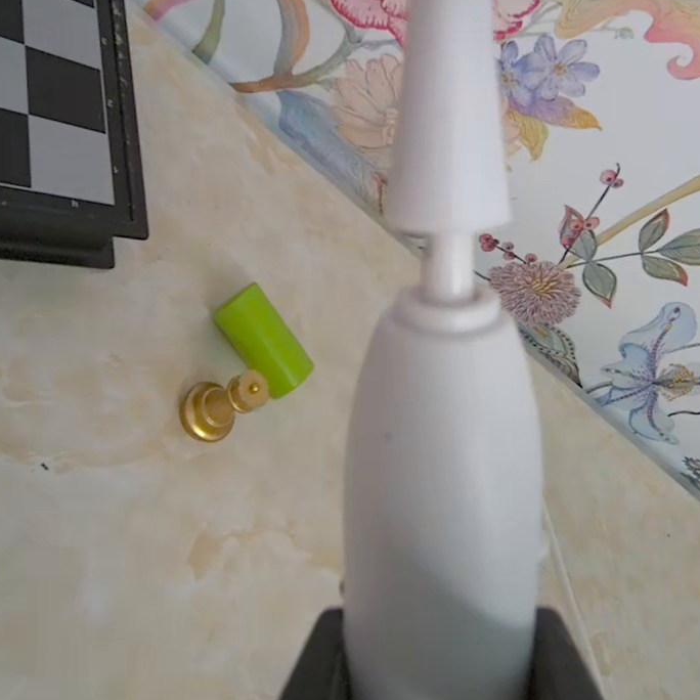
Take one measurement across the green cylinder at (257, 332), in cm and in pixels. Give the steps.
True span ≈ 5.7 cm
Edges: (232, 298), (297, 385)
Span in pixels = √((297 − 232)² + (385 − 298)²) = 109 px
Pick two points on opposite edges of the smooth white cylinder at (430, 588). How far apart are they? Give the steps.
True span ≈ 2.1 cm
Edges: (345, 588), (537, 588)
Span in pixels = 537 − 345 = 192 px
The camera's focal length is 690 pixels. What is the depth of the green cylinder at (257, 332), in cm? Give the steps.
Distance from the camera = focal length × true span ÷ span in pixels = 690 × 5.7 ÷ 109 = 36.1 cm
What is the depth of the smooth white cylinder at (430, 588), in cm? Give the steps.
Distance from the camera = focal length × true span ÷ span in pixels = 690 × 2.1 ÷ 192 = 7.5 cm
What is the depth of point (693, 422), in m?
0.75
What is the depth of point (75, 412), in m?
0.32
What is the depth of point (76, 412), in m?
0.32
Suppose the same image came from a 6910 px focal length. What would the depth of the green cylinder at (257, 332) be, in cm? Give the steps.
Distance from the camera = focal length × true span ÷ span in pixels = 6910 × 5.7 ÷ 109 = 361.3 cm
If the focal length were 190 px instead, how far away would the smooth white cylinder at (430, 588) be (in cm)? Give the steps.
Distance from the camera = focal length × true span ÷ span in pixels = 190 × 2.1 ÷ 192 = 2.1 cm
